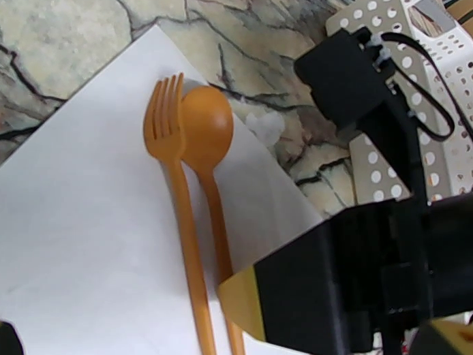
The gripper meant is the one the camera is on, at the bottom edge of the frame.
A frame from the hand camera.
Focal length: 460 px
the fork located at (182,203) fingertip range (cm): 13.3
